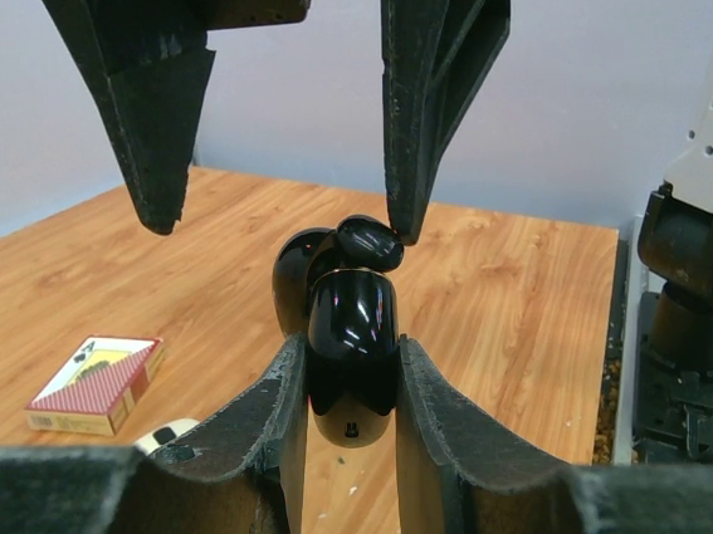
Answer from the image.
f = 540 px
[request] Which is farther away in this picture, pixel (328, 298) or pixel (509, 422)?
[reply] pixel (509, 422)
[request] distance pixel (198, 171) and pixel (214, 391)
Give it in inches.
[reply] 21.7 inches
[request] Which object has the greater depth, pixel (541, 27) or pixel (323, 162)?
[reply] pixel (323, 162)
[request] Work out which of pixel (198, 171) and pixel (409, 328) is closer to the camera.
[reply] pixel (409, 328)
